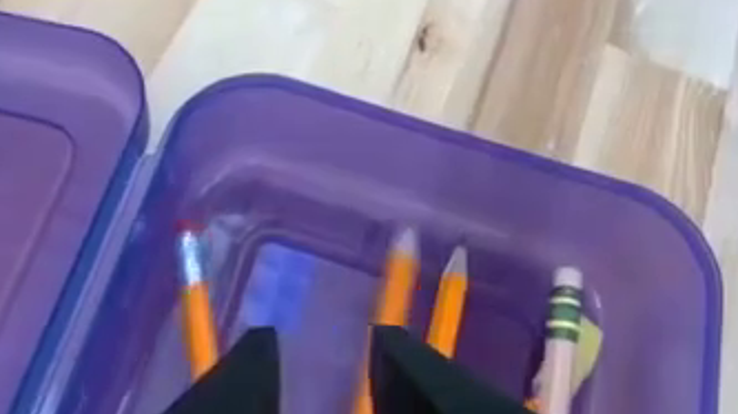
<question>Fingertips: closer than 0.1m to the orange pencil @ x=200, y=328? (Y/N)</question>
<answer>Y</answer>
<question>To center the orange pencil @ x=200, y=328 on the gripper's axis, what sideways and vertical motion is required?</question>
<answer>0.027m left; 0.031m down</answer>
